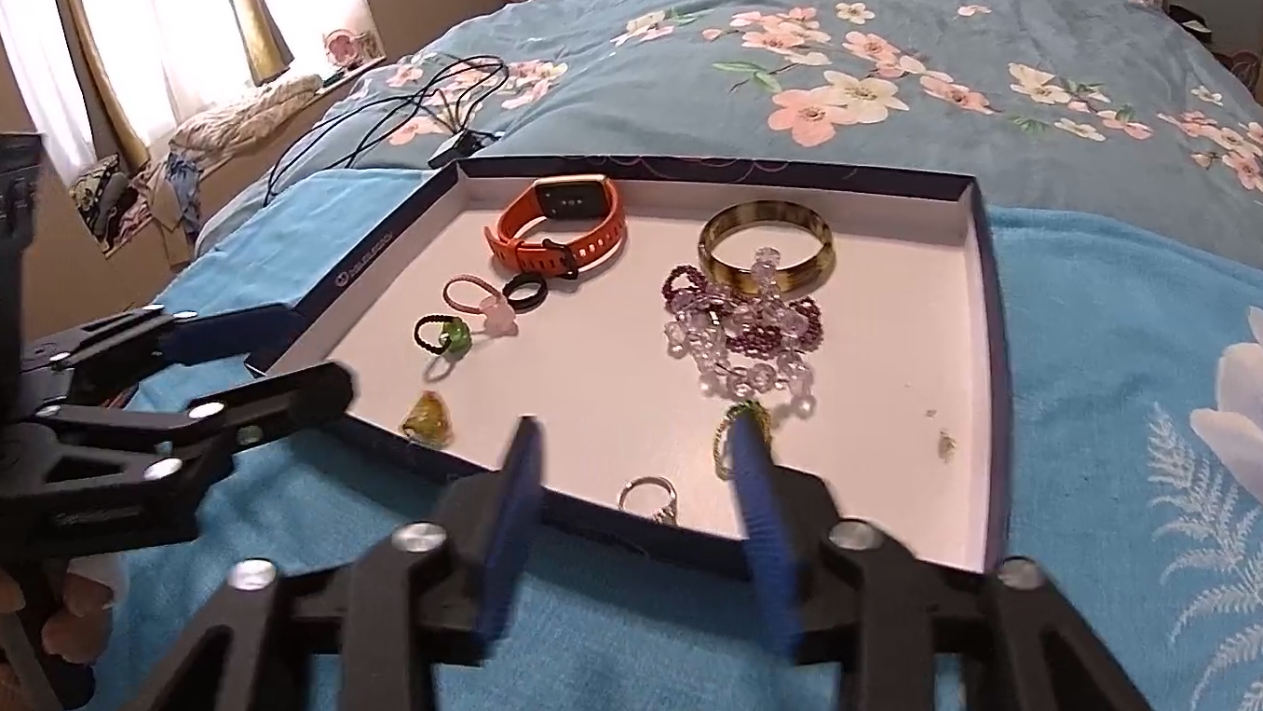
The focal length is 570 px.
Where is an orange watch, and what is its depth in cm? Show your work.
Pixel: (565, 198)
Edge pixels: (502, 265), (615, 188)
Size in pixels = √((615 - 502)² + (265 - 188)²) = 137 px
Physical size ≈ 7.0 cm
Distance = focal length × physical size / size in pixels = 570 × 7.0 / 137 = 29.1 cm
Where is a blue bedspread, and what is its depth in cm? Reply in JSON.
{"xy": [891, 34], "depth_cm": 69.4}
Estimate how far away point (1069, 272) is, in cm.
20.2
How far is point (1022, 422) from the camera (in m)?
0.16
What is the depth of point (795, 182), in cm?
26.3
